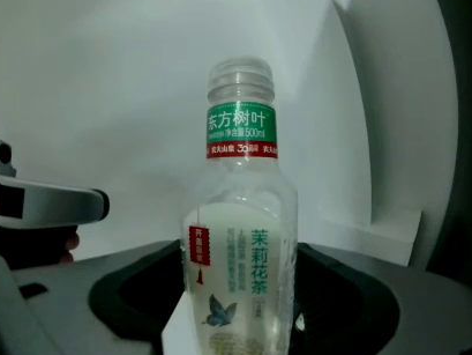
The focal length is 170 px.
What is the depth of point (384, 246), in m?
0.315
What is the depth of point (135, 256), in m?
0.061
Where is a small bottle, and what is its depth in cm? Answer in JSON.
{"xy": [238, 227], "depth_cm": 6.6}
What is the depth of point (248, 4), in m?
0.300
